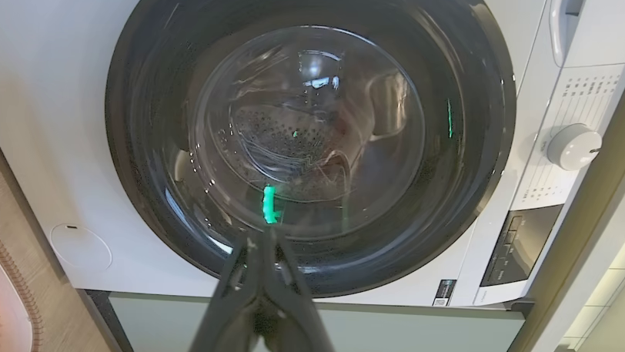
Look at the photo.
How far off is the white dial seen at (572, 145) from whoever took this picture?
The estimated depth of the white dial seen at (572, 145) from the camera is 0.445 m.

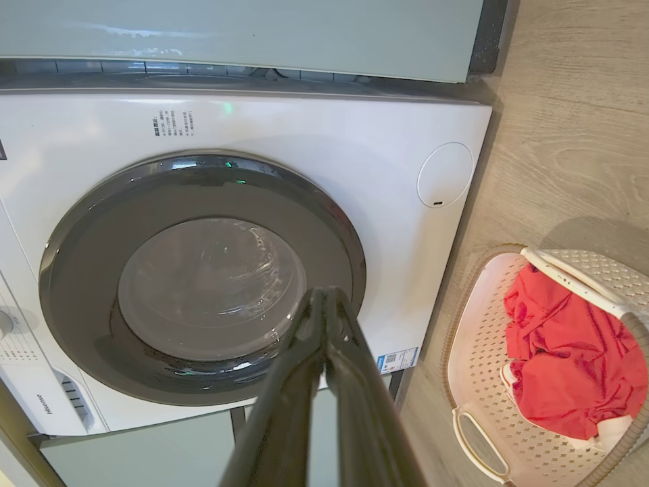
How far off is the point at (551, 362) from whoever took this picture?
The estimated depth of the point at (551, 362) from the camera is 0.415 m.

